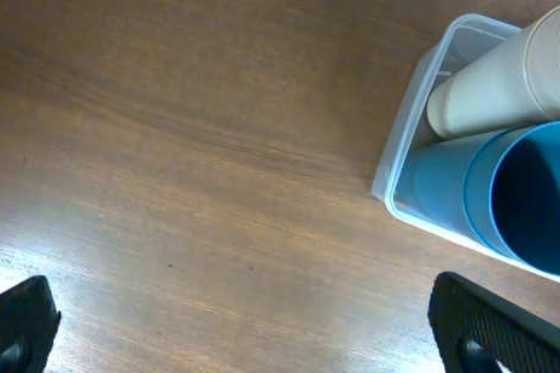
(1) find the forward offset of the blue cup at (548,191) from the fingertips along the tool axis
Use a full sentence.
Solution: Projected onto the approach axis, the distance from the fingertips to the blue cup at (548,191) comes to 17.6 cm.
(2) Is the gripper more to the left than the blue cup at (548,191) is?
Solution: yes
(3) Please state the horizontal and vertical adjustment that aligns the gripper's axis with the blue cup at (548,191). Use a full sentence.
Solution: The gripper should go 22.3 cm to the right and 7.7 cm down.
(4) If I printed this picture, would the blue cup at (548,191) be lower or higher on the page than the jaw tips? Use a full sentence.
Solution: The blue cup at (548,191) is higher in the picture.
